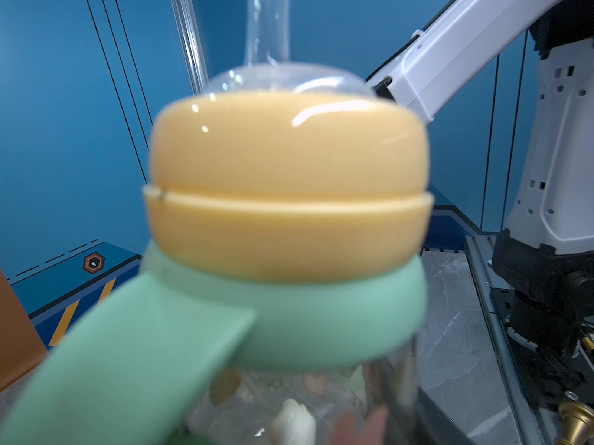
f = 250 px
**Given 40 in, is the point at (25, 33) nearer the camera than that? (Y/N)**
Y

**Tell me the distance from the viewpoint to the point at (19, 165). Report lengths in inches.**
16.6

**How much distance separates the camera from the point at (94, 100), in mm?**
526

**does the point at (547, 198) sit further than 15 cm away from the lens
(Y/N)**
Y

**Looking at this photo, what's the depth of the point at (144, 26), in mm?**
622

